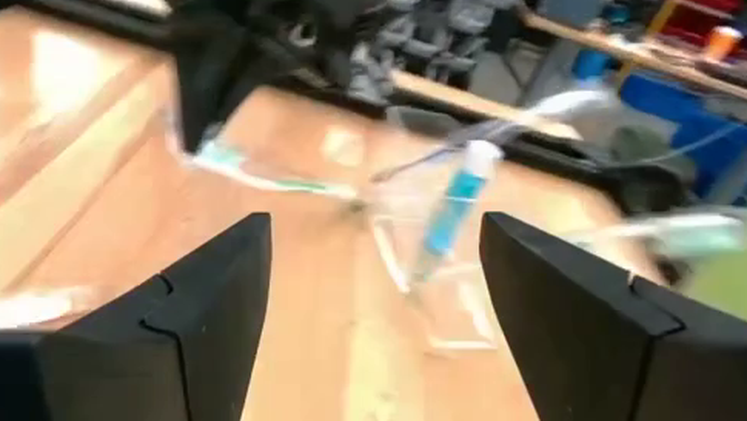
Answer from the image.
Q: quick check: the blue tube at (458, 208) left or right of the tool tip
A: right
Q: From the fingertips, how far forward (along the gripper axis) is the blue tube at (458, 208)?
A: 9.4 inches
